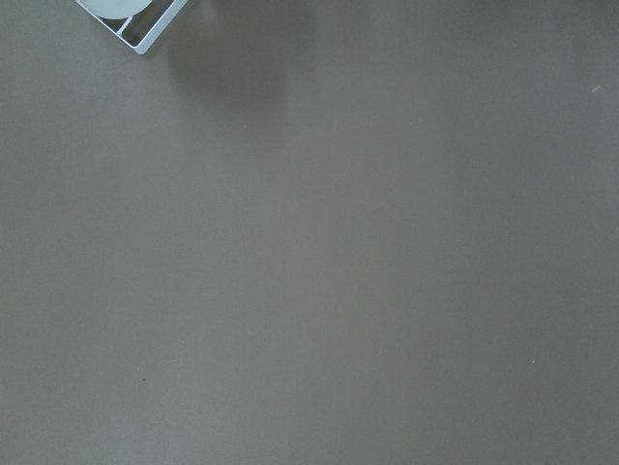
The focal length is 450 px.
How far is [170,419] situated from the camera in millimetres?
421

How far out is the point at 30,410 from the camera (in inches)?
17.08

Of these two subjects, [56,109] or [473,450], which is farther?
[56,109]

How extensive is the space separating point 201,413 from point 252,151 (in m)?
0.249

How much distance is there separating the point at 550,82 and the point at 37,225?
50.1 cm

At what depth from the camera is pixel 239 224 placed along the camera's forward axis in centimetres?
42.3

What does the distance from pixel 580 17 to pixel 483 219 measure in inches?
7.94

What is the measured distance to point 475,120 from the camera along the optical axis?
1.335 feet

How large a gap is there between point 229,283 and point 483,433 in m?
0.263

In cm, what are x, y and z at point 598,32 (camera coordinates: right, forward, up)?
(25.8, 40.0, 18.2)

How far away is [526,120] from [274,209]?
0.792 feet

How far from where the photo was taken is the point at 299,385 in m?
0.412

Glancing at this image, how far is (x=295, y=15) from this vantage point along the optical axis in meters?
0.426

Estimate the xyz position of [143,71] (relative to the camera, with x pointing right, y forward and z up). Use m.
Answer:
(-0.162, 0.437, 0.159)

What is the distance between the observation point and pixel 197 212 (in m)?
0.427

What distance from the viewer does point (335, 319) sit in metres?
0.411

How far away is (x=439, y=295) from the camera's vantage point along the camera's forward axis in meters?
0.404

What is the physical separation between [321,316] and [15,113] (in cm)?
36.3

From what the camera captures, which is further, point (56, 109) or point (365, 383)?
point (56, 109)

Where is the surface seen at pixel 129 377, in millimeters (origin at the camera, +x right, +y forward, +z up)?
(-171, 426, -135)
